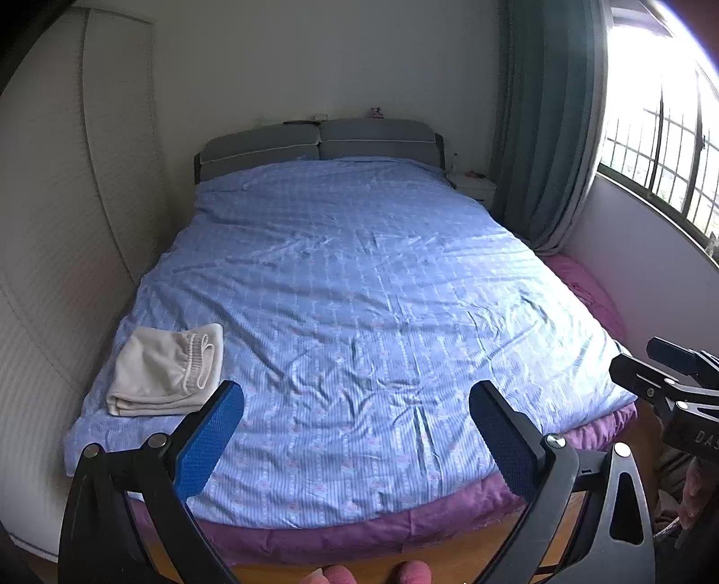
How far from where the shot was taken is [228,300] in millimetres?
744

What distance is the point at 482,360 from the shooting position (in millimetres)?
602

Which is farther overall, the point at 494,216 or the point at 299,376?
the point at 494,216

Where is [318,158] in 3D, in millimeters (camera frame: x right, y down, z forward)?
(-252, -979, 1647)

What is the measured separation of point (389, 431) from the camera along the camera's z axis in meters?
0.492

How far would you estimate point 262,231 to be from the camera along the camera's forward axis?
1.049 metres

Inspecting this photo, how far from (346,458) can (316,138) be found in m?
1.864

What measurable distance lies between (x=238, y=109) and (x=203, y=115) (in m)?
0.294

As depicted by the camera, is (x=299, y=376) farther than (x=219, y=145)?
No

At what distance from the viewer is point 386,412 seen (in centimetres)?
52.9

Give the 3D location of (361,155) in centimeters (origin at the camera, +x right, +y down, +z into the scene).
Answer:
(3.3, -98.8, 163.8)

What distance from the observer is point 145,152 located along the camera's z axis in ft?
4.660

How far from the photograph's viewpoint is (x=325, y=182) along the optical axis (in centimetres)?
141.6

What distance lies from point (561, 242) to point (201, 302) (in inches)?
77.35

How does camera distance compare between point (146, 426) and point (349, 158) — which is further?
point (349, 158)

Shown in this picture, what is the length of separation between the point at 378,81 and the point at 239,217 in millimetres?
1521

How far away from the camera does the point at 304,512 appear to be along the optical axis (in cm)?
37.5
